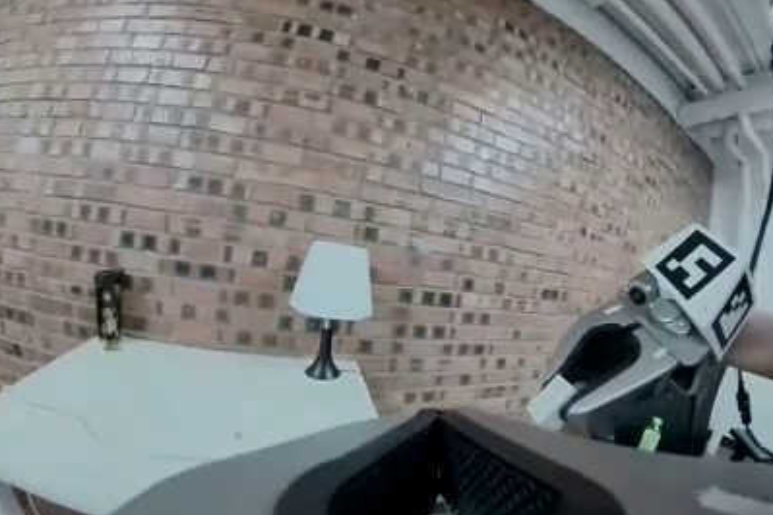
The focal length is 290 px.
The real width of the white shade at x=336, y=285 is roughly 17.3 centimetres.
From the viewpoint of this photo, the white shade at x=336, y=285 is 66.2 centimetres away.
